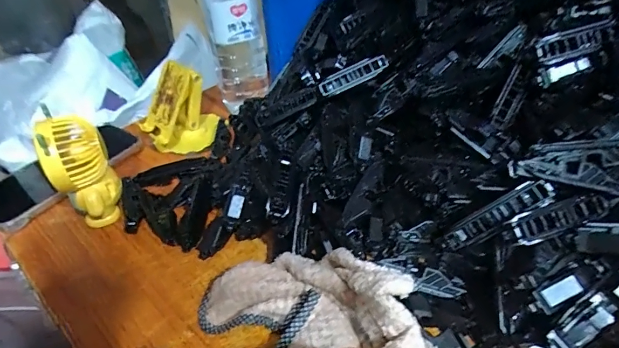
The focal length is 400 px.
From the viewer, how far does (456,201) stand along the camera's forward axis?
0.313 meters

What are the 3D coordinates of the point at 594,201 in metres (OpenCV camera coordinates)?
(0.194, 0.019, 0.272)

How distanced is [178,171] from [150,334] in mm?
179

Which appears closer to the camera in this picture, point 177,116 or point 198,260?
point 198,260

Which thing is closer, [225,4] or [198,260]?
[198,260]

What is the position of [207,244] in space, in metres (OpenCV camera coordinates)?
(-0.093, 0.065, 0.367)

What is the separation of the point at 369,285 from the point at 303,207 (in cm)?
10.5

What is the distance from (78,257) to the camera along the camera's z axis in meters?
0.373

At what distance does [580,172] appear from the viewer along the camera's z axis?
0.266 meters

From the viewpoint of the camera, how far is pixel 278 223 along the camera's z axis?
34.2cm

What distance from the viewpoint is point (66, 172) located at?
344mm

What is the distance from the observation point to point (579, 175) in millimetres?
265

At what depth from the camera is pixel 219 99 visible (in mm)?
585

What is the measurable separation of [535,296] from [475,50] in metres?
0.220

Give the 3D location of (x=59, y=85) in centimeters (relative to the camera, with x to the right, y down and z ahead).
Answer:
(-56.7, -20.0, 90.3)

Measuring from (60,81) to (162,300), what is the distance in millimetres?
782

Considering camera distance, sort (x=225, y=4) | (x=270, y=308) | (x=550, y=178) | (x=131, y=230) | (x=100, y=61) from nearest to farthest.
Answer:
1. (x=550, y=178)
2. (x=270, y=308)
3. (x=131, y=230)
4. (x=225, y=4)
5. (x=100, y=61)

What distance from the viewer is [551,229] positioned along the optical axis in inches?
10.18

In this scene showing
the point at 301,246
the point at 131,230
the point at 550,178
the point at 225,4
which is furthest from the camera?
the point at 225,4

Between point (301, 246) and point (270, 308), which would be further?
point (301, 246)

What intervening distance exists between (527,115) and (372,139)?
0.415 feet

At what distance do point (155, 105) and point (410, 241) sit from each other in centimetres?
34.4

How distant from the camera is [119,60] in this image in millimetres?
1004
